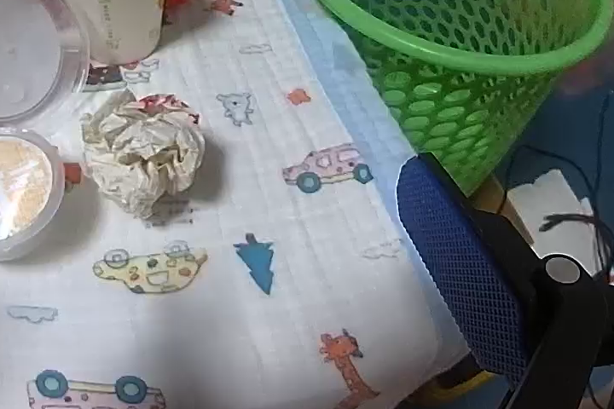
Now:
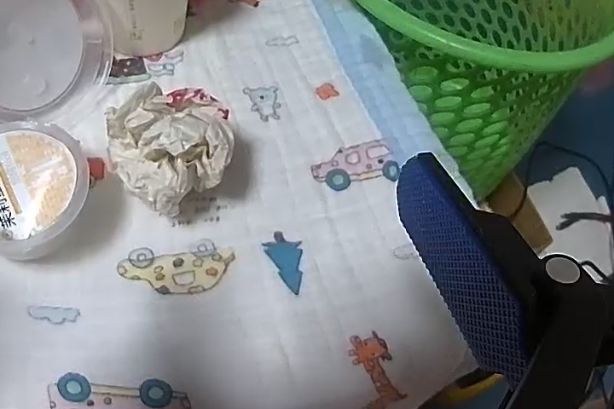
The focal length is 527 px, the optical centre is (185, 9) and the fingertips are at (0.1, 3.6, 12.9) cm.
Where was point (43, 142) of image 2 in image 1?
[20, 147]
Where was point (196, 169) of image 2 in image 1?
[167, 172]
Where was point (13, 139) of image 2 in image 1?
out of view
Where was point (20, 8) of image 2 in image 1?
out of view
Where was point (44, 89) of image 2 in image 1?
[23, 96]
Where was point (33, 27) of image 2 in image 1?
[13, 37]
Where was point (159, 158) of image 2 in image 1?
[132, 162]
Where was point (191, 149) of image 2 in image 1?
[162, 152]
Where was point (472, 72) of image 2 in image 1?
[445, 76]
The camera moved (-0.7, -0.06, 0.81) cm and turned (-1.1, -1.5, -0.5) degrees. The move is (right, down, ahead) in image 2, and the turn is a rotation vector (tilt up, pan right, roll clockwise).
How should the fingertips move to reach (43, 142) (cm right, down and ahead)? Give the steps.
In image 1: (20, 147)
Lens distortion: too large to triangulate
Depth ≈ 22.9 cm
Right of the camera ≈ -6.5 cm
Down from the camera ≈ 6.1 cm
Offset = (right, down, depth) - fingertips = (-6.5, 6.1, 22.9) - (0.1, 3.6, 12.9) = (-6.6, 2.5, 10.0) cm
Would closing now pinch that exact spot? no
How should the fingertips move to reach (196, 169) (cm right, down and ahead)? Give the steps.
In image 1: (167, 172)
Lens distortion: small
Without the rotation = (167, 172) rotated by (1.1, 1.5, 0.5) degrees = (179, 161)
Disparity in x = 179 - 196 = -17 px
Pixels from centre = 179 - 185 = -6 px
Depth = (focal length × move right - pixels from centre × move ahead) / disparity = (527 × (-0.7) - (-6) × 0.81) / (-17) = (-368.9 - (-4.86)) / (-17) = -364.04 / (-17) = 21.4 cm
Right of the camera ≈ 0.4 cm
Down from the camera ≈ 6.7 cm
Offset = (right, down, depth) - fingertips = (0.4, 6.7, 21.4) - (0.1, 3.6, 12.9) = (0.3, 3.1, 8.5) cm
Would closing now pinch that exact spot? no
